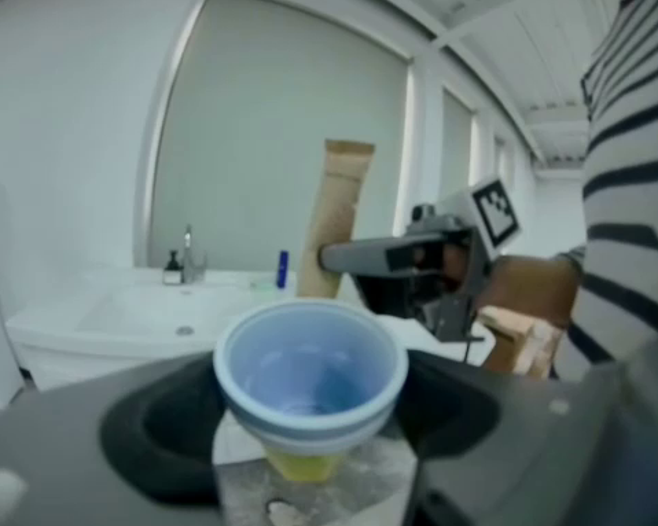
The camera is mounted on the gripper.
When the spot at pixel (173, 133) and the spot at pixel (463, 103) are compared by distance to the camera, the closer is the spot at pixel (173, 133).
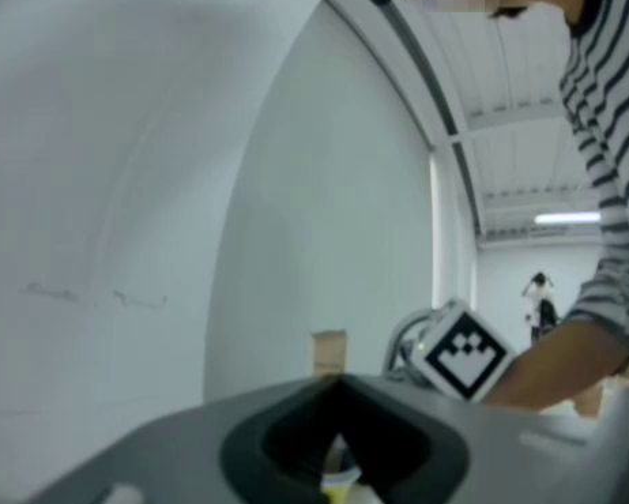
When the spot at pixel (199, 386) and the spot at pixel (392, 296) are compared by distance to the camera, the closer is the spot at pixel (199, 386).
